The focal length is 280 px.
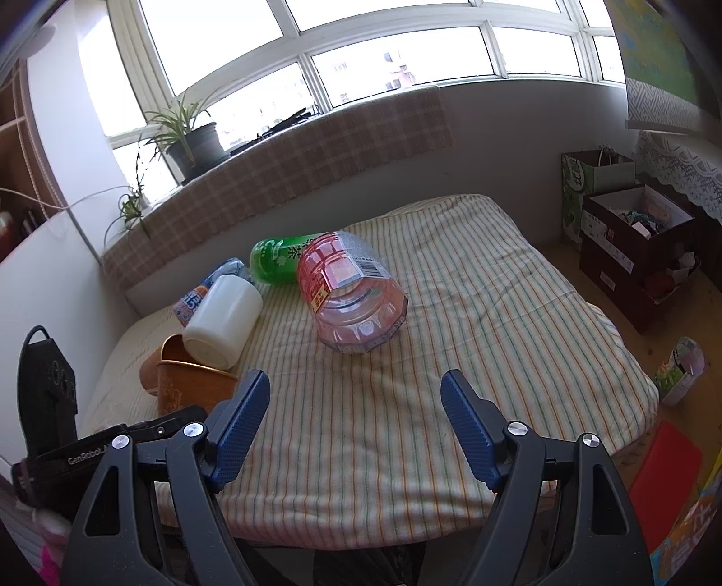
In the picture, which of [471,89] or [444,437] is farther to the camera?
[471,89]

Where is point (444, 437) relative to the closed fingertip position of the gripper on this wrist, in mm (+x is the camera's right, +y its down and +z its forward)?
(59, 56, 35)

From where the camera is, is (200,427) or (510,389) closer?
(200,427)

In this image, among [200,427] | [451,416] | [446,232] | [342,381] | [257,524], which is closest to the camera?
[200,427]

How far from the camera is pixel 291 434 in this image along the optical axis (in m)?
0.207

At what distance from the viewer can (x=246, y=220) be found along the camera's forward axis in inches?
20.84

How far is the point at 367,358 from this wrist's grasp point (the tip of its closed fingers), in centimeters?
11.4

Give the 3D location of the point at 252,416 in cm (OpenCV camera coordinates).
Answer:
(-3.8, 4.3, 9.2)

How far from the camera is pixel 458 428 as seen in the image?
3.53 inches

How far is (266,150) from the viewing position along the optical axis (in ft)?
1.467

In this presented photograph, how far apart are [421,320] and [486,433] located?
0.597 ft

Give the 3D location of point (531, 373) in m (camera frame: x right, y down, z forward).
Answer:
(0.129, 0.054, 0.171)

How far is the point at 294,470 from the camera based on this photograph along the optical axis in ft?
0.590

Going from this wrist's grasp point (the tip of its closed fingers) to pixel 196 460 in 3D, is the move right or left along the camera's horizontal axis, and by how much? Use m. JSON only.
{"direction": "left", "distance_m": 0.044}

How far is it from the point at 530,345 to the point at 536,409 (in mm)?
56

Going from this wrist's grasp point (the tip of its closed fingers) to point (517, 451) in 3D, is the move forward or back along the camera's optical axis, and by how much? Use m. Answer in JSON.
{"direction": "back", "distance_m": 0.069}

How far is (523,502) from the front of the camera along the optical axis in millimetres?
42

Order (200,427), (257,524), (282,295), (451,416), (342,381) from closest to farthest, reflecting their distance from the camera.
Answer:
(200,427), (451,416), (257,524), (342,381), (282,295)

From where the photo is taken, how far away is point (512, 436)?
2.59 inches

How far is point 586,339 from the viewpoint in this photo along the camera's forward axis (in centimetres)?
16.7

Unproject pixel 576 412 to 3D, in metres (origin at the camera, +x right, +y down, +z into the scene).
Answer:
(0.152, 0.077, 0.134)

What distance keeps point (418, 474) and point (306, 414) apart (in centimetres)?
10.8

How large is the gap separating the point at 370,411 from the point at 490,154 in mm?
542

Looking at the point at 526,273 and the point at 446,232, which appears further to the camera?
the point at 446,232

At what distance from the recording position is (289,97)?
973mm

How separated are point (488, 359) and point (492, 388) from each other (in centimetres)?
2.6

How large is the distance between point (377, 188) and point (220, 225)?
33.4 centimetres
